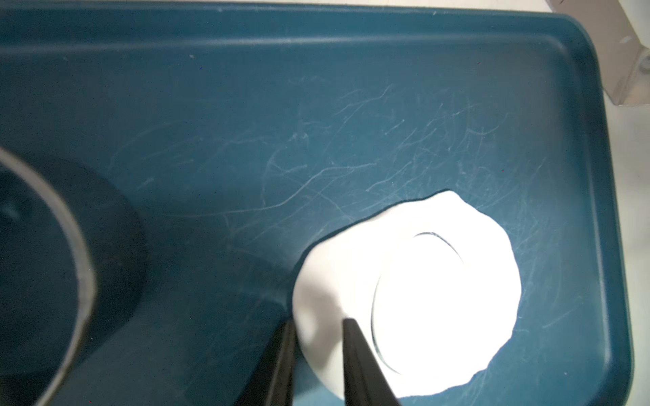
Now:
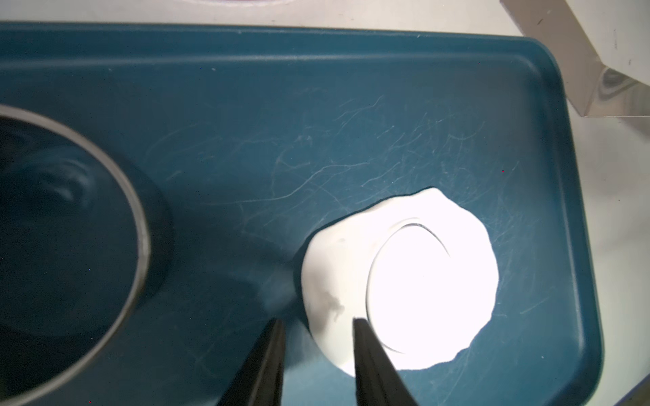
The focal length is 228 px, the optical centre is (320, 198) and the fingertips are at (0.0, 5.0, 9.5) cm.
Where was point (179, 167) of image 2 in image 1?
[152, 174]
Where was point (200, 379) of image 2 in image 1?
out of view
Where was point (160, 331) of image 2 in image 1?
[134, 364]
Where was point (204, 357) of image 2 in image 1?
[186, 391]
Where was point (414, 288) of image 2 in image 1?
[425, 306]
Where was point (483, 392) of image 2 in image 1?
out of view
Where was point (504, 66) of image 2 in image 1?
[531, 48]
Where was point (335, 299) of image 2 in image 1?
[335, 323]
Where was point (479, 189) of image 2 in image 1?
[500, 191]
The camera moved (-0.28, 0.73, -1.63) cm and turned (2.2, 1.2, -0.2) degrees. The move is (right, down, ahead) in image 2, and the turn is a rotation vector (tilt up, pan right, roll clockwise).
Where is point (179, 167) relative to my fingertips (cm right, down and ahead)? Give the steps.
Match in image 1: (152, 174)
Lens distortion: small
With the camera's turn undone = (152, 174) rotated by (-2.2, -1.2, 0.2) degrees = (145, 182)
Disparity in x = 145 − 179 = -34 px
Pixels from centre = 145 − 320 = -175 px
Depth = (focal length × move right − pixels from centre × move ahead) ÷ disparity = (228 × (-0.28) − (-175) × (-1.63)) ÷ (-34) = (-63.84 − 285.25) ÷ (-34) = -349.09 ÷ (-34) = 10.3 cm
Right of the camera = (x − centre x) × depth ÷ focal length = (179 − 320) × 10.3 ÷ 228 = -6.4 cm
Down from the camera = (y − centre y) × depth ÷ focal length = (167 − 198) × 10.3 ÷ 228 = -1.4 cm
Offset = (right, down, depth) − fingertips = (-6.4, -1.4, 10.3) − (0.0, 5.0, 9.5) = (-6.4, -6.4, 0.8) cm
Would the fingertips close on that exact spot? no
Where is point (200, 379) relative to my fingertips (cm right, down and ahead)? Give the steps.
Match in image 1: out of view, so can't triangulate
Depth ≈ 10.0 cm
Right of the camera ≈ -5.3 cm
Down from the camera ≈ 7.5 cm
Offset = (right, down, depth) − fingertips = (-5.3, 7.5, 10.0) − (0.0, 5.0, 9.5) = (-5.3, 2.5, 0.5) cm
Would the fingertips close on that exact spot? no
